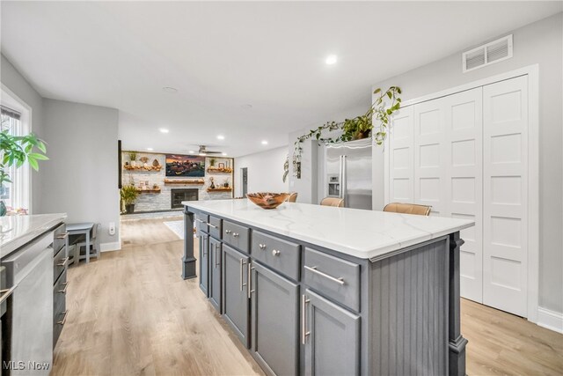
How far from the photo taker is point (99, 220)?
394 cm

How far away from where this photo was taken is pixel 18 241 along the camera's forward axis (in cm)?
94

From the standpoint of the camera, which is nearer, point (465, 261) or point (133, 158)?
point (465, 261)

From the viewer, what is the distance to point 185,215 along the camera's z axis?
2775mm

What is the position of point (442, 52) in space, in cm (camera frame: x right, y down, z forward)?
(159, -134, 237)

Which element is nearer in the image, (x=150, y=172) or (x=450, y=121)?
(x=450, y=121)

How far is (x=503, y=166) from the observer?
6.92 ft

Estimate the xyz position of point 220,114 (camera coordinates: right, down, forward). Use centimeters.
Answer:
(-112, -135, 441)

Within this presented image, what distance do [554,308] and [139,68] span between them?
4.37m

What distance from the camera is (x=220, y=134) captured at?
6160 millimetres

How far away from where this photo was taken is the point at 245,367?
4.80 feet

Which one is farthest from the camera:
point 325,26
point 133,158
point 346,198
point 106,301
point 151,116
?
point 133,158

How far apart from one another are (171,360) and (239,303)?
546 millimetres

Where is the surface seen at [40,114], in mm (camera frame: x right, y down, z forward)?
(-3453, -1044, 3438)

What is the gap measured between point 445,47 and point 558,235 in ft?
6.05

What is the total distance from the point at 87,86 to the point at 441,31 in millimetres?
4004

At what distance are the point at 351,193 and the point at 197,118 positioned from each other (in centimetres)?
324

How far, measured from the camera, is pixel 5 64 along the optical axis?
2.40 meters

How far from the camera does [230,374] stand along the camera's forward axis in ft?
4.62

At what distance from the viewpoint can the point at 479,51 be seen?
7.34ft

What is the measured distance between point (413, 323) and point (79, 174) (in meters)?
4.73

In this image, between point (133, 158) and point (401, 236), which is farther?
point (133, 158)

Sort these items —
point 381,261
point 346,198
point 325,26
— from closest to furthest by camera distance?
point 381,261 < point 325,26 < point 346,198
